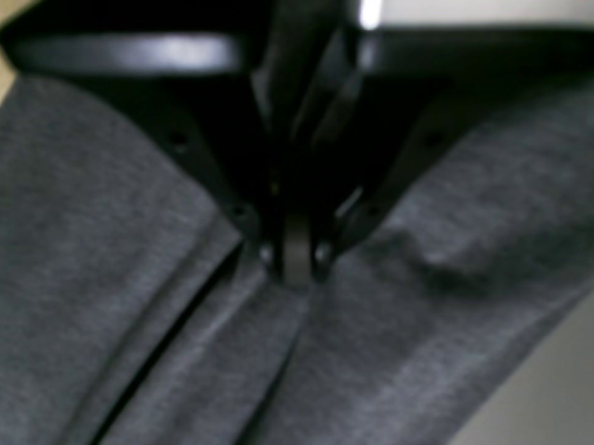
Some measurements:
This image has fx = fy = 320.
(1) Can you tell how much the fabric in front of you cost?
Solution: No, I can't tell its price from what I can see.
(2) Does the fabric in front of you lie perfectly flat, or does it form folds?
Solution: It forms long, creased folds rather than lying flat.
(3) The point at [112, 134] vs the point at [305, 227]: is the first one farther from the camera? Yes or no?
Solution: Yes.
(4) If you measured straight from the spot at [94, 277] to the point at [79, 114] with a ruler, what would you get, in centimetres? Number only.
Solution: 6.0
(5) Work out how far the point at [79, 114] is from the camera's viewpoint. (in centimetres) Number only.
Solution: 12.0
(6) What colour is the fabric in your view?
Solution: Grey
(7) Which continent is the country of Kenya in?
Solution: Africa
